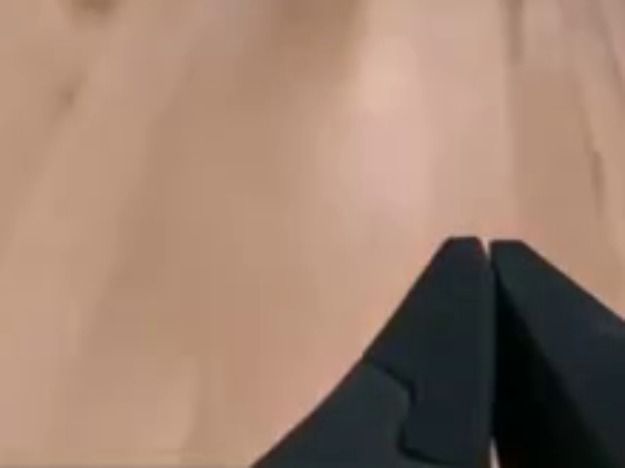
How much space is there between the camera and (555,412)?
83 millimetres

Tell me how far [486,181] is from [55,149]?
8.49 inches

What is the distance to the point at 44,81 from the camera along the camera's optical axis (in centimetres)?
48.5

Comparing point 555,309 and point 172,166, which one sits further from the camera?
point 172,166

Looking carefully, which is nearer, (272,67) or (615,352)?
(615,352)

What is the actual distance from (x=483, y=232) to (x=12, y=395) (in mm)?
224

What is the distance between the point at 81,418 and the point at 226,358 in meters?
0.059

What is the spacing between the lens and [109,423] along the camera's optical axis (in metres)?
0.358

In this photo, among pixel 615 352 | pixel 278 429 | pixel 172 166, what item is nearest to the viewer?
pixel 615 352

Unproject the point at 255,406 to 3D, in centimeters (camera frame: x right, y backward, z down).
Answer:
(-2.1, -37.0, 6.6)

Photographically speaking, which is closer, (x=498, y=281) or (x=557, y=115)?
(x=498, y=281)

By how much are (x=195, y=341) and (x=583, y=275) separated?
189 mm

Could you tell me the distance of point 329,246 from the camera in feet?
1.426

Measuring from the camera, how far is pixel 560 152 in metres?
0.510

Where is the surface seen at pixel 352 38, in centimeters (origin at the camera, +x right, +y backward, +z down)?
(2.5, -55.5, -11.9)

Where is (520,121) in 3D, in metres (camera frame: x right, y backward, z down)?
(0.121, -0.523, -0.065)

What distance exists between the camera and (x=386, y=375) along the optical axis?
0.237 feet

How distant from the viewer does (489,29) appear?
58.9 cm

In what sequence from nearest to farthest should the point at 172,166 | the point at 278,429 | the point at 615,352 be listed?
the point at 615,352, the point at 278,429, the point at 172,166

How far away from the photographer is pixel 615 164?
0.509 metres

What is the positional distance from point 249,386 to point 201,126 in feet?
0.514

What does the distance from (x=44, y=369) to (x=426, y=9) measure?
0.346 meters

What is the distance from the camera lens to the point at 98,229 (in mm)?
422
